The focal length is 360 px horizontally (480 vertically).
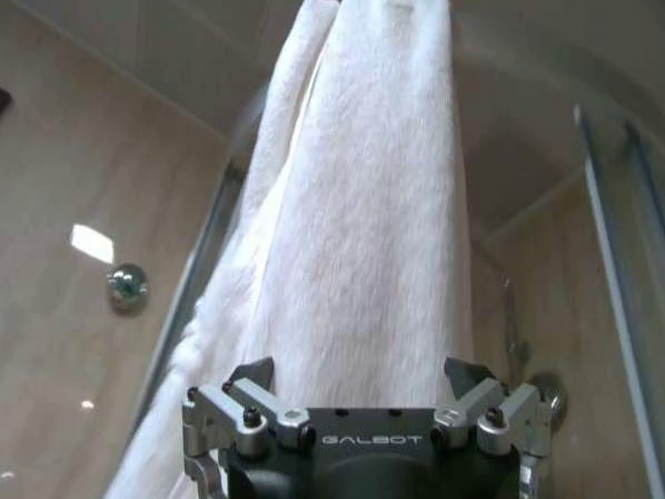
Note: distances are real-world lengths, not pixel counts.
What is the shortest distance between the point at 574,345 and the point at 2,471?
1.262 m

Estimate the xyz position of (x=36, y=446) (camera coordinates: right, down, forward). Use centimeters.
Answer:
(-58.0, 28.9, 71.8)

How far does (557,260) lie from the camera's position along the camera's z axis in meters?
1.031

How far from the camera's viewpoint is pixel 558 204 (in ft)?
3.559

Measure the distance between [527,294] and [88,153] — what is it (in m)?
1.262

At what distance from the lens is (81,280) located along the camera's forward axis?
0.843 m

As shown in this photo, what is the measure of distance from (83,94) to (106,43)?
127 mm

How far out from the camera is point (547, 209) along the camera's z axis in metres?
1.109

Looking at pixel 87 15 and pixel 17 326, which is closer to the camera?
pixel 17 326

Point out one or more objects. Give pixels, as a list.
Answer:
- towel (360, 197)

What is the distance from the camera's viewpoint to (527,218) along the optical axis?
115.7cm

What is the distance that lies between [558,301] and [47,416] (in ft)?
4.058

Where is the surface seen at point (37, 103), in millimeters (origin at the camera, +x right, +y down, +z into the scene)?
(-752, -279, 932)

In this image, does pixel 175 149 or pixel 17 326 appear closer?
pixel 17 326

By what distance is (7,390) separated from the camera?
728 millimetres

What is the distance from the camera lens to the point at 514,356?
101.8 centimetres

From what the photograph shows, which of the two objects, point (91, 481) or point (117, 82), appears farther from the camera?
point (117, 82)

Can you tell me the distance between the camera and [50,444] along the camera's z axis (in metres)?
0.727
